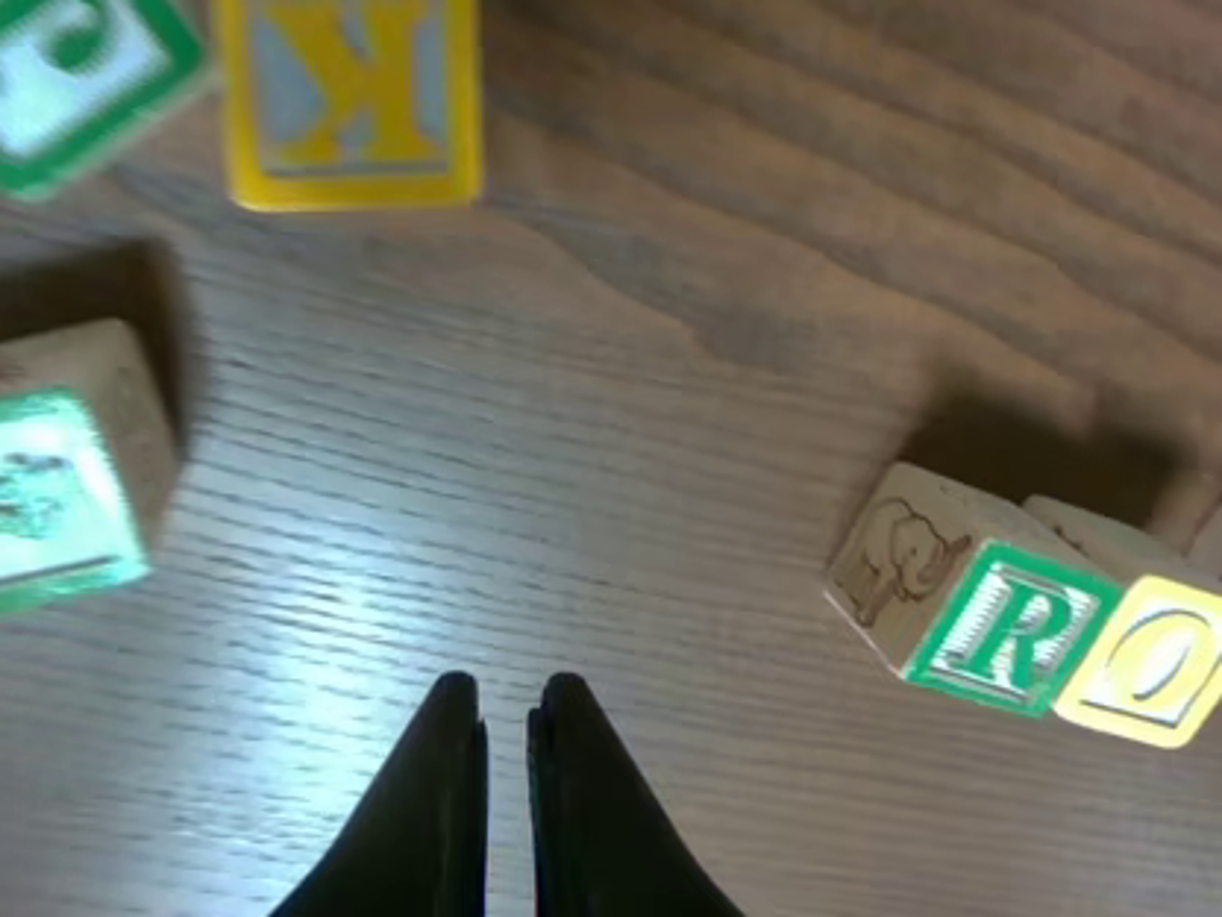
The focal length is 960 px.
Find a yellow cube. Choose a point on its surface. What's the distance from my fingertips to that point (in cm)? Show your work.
Where the fingertips would meet: pixel (490, 727), depth ~ 9.5 cm
Yellow cube: pixel (348, 16), depth ~ 11.1 cm
Ahead = object depth - fingertip depth = 11.1 - 9.5 = 1.6 cm
Right of the fingertips ~ -1.7 cm
Down from the fingertips ~ -7.7 cm
Distance = sqrt(ahead**2 + right**2 + down**2) = sqrt(1.6**2 + (-1.7)**2 + (-7.7)**2) = 8.0 cm
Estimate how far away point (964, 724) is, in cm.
20.2
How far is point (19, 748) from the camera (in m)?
0.174
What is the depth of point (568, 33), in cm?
14.4
